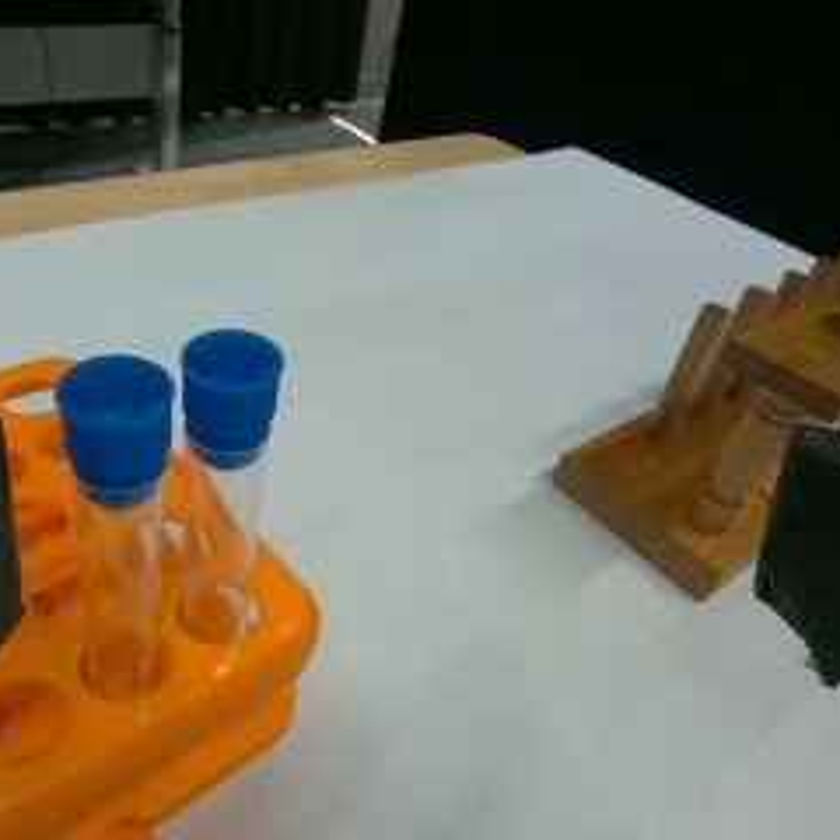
### Suppose a robot must pull the blue-capped tube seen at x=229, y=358, not push it, so it ends up further off-centre in the image. Which side of the blue-capped tube should the gripper hold, left or right?
Left

### Want the blue-capped tube farther from the image centre? Push it from which side, right or left?
Right

### If someone looks at a mirrored copy of this photo, which side, left or right, should they search for the blue cap seen at x=117, y=390?
Right

